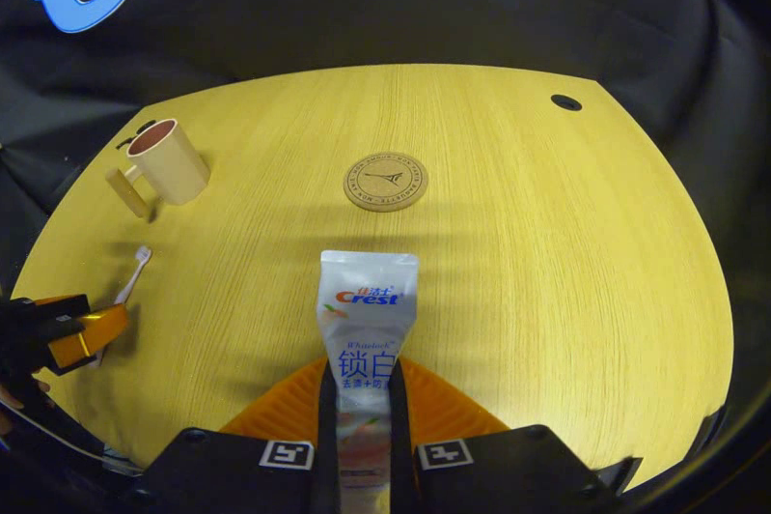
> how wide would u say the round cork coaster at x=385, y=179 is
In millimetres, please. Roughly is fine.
91 mm.
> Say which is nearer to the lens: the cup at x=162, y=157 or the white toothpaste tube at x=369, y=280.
The white toothpaste tube.
